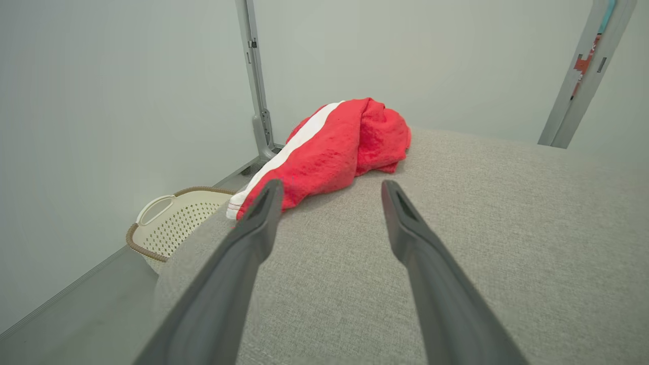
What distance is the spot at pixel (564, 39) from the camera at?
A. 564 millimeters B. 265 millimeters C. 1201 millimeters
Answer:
A.
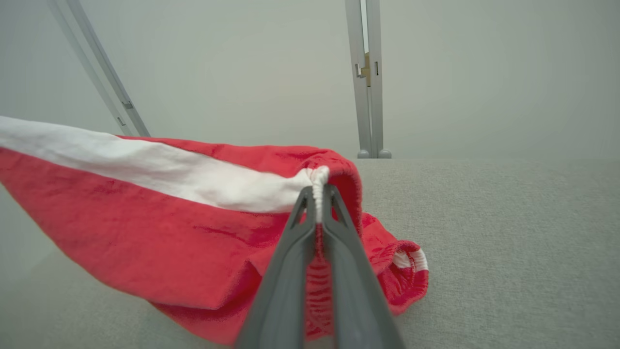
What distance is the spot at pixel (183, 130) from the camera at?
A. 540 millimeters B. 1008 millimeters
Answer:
B.
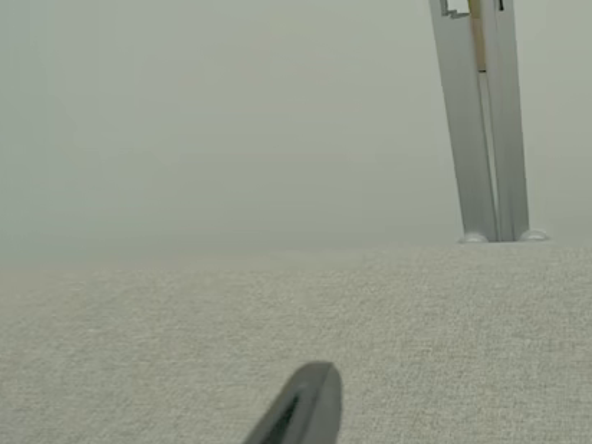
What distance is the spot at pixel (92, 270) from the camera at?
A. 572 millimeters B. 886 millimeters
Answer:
A.
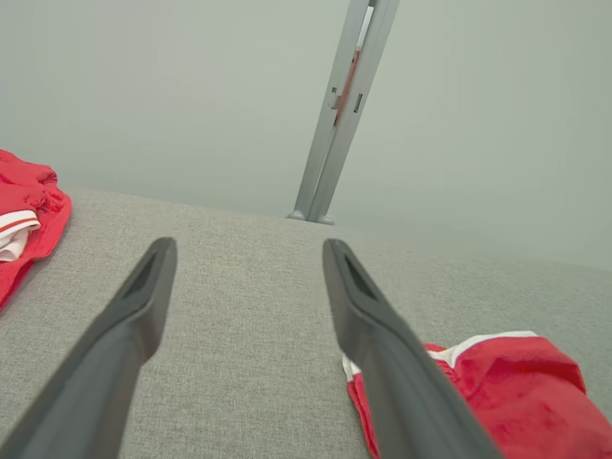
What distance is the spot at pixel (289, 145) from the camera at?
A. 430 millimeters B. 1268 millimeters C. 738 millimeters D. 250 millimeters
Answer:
C.
